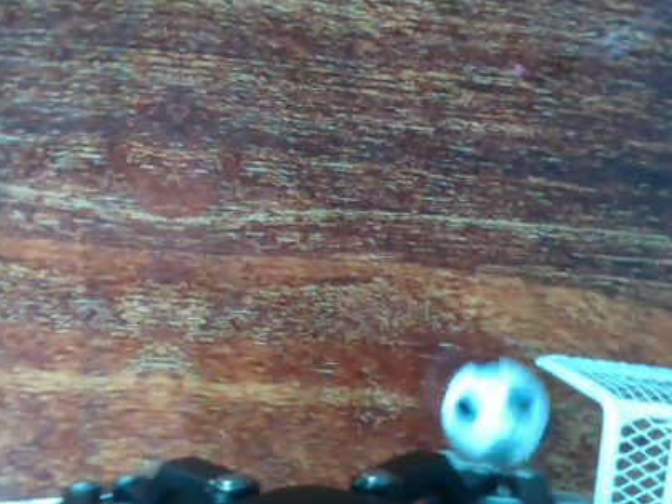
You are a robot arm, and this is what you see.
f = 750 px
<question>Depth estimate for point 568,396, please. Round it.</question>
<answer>approx. 11 inches</answer>
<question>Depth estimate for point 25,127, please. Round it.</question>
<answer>approx. 10 inches</answer>
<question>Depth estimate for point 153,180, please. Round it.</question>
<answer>approx. 11 inches</answer>
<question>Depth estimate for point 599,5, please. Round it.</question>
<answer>approx. 11 inches</answer>
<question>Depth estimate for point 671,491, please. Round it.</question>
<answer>approx. 9 inches</answer>
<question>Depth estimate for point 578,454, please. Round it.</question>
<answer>approx. 11 inches</answer>
